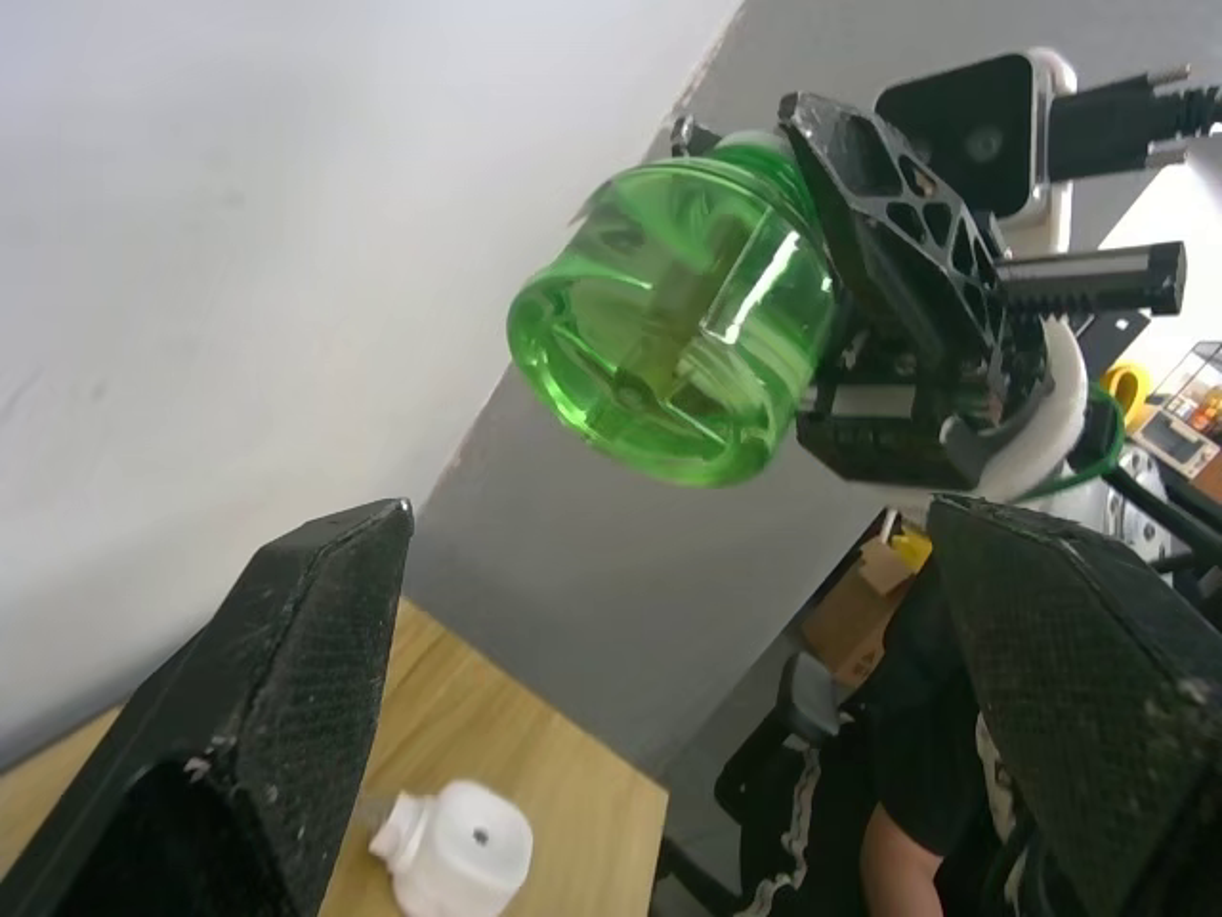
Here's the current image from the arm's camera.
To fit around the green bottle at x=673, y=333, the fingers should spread 0.046 meters.
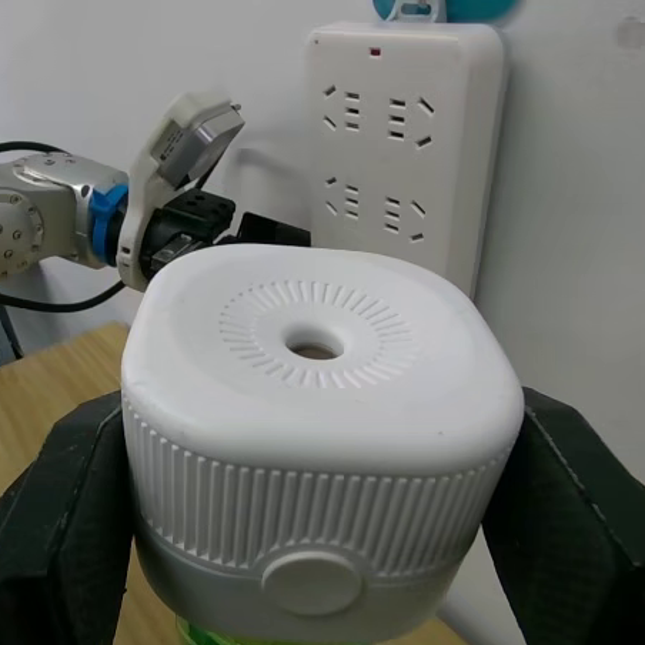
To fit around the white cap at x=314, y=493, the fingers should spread 0.048 meters.
